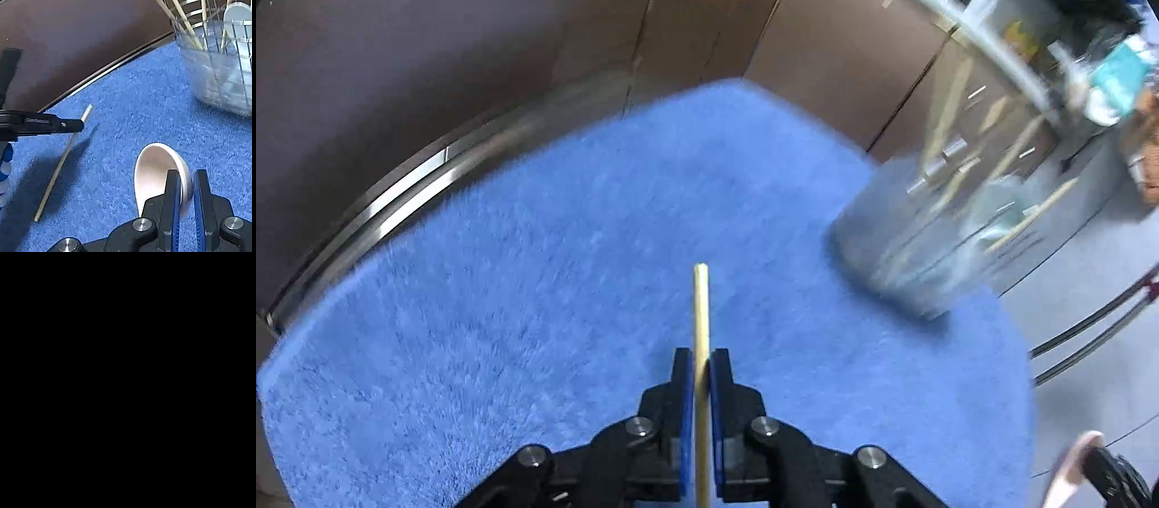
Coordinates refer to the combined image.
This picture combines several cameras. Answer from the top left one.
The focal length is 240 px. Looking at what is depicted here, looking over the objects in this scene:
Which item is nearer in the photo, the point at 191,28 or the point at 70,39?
the point at 191,28

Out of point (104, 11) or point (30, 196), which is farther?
point (104, 11)

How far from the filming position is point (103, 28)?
23.38 inches

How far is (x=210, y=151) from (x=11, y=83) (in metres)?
0.502

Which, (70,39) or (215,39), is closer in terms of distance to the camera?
(215,39)

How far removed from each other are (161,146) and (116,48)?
549 mm

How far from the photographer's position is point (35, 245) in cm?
27.1

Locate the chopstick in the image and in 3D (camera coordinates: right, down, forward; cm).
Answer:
[59, 167], at (-10.2, 6.2, 35.0)

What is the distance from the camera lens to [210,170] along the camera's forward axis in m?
0.252

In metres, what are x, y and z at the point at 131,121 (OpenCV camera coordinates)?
(0.008, -0.007, 0.371)

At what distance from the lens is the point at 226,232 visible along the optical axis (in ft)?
0.229

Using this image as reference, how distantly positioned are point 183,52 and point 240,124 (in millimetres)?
119

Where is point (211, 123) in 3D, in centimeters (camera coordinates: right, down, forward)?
(11.1, -0.3, 30.1)

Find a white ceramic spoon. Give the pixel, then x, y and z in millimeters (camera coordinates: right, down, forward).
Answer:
(156, 170), at (18, 27, 142)

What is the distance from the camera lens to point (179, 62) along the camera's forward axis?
447mm

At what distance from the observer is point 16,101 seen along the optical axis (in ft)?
1.898

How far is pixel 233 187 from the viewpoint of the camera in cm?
22.4

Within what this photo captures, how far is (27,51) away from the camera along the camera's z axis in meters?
0.538

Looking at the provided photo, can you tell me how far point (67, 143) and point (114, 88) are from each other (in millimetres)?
147

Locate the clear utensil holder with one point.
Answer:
(240, 66)
